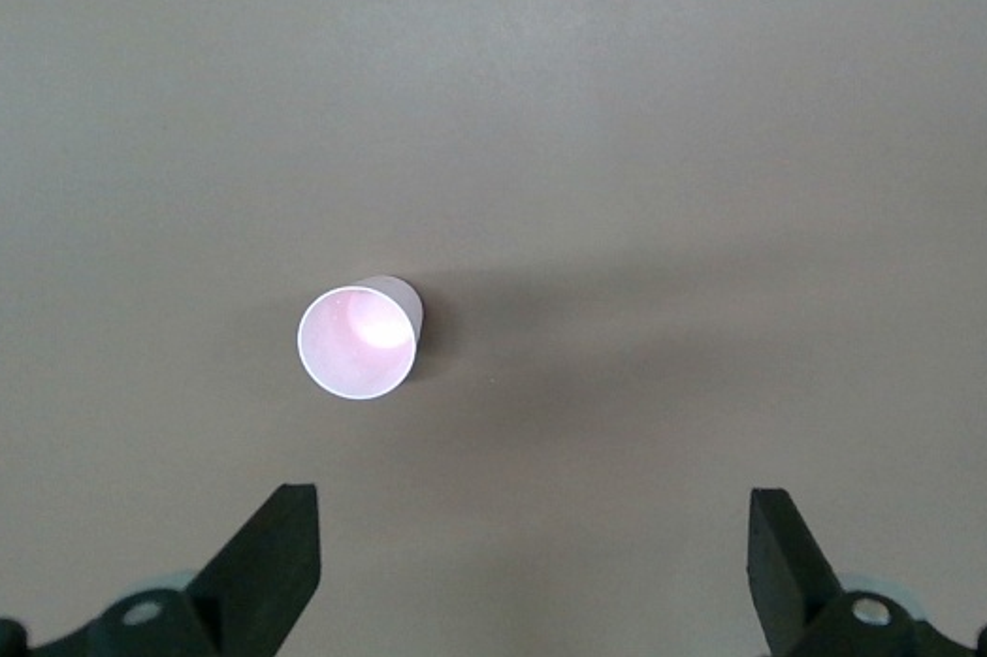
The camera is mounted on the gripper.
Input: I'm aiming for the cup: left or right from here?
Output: Left
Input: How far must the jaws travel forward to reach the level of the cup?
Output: 37.7 centimeters
